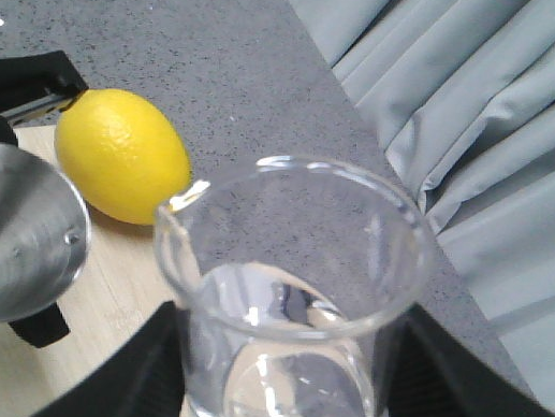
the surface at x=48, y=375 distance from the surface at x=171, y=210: 7 in
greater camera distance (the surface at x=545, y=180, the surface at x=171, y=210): the surface at x=545, y=180
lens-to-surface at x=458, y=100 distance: 20 in
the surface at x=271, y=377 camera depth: 4 in
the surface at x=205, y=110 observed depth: 18 in
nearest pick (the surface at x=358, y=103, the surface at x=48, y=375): the surface at x=48, y=375
